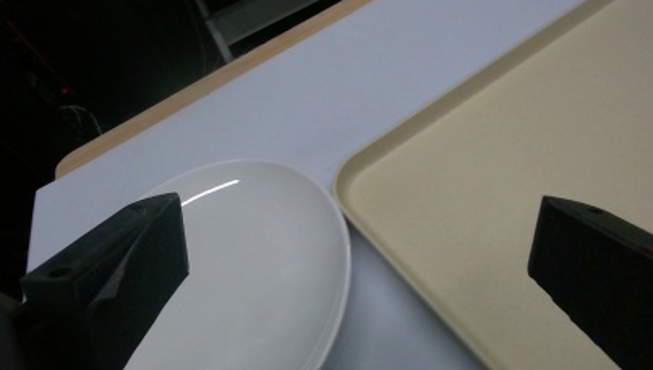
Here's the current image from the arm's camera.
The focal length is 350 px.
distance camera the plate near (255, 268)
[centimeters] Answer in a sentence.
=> From the viewpoint of this photo, the plate near (255, 268) is 21.2 centimeters away.
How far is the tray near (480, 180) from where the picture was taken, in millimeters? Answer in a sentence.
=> The range from the camera to the tray near (480, 180) is 210 millimeters.
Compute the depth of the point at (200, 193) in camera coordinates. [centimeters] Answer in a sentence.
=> From the lens, the point at (200, 193) is about 26.8 centimeters away.
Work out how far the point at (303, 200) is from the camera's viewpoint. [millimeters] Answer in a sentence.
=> The camera is separated from the point at (303, 200) by 234 millimeters.
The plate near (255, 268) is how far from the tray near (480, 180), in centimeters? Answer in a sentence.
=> The direct distance between the tray near (480, 180) and the plate near (255, 268) works out to 14.5 centimeters.
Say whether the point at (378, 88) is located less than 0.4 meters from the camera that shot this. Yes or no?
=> Yes.
